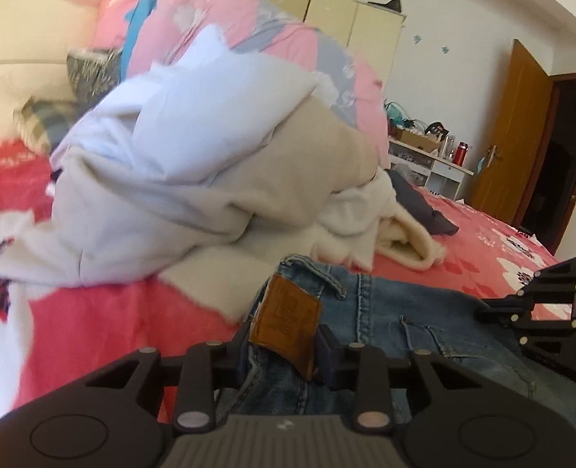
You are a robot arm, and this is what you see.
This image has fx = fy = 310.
1. Which is nearest the camera out of pixel column 218, row 106 and pixel column 287, row 10?
Pixel column 218, row 106.
2. I want to know how far pixel column 267, row 425 is from the camera. Report lengths in inches.
~2.2 inches.
3. Taking depth into account, what's the distance between pixel column 331, row 193 and pixel column 302, row 28 in inches?
~26.5 inches.
4. Which is nearer to us in this shot, pixel column 302, row 28 or pixel column 207, row 300?
Pixel column 207, row 300.
5. Has pixel column 331, row 193 got more than 21 inches of space between it and the camera? Return a boolean.
False
